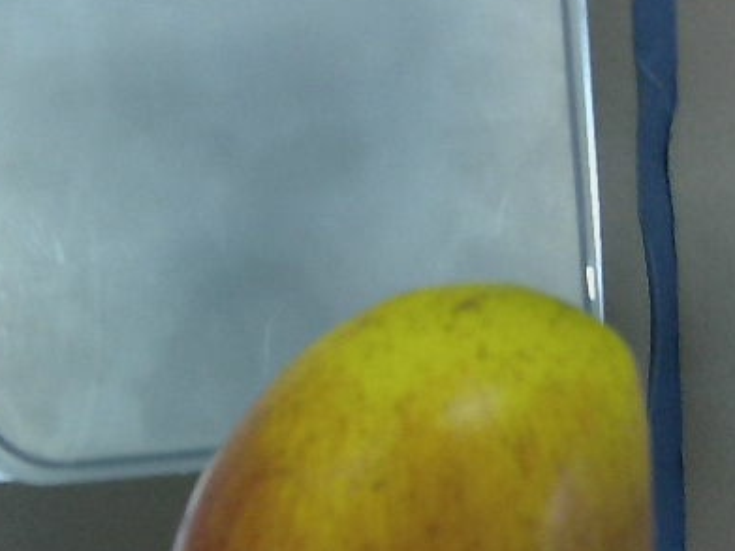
[request] Need depth of the spot at (292, 472) from the camera.
[reply] roughly 117mm
[request] Where in the image can you see a mango?
[reply] (427, 544)
